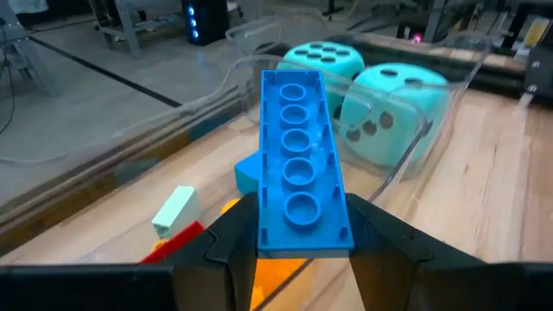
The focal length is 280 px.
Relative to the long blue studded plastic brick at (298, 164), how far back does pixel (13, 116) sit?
2083 mm

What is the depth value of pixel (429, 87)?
251 mm

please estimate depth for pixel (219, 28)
3434 mm

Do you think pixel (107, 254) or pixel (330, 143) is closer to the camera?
Pixel (330, 143)

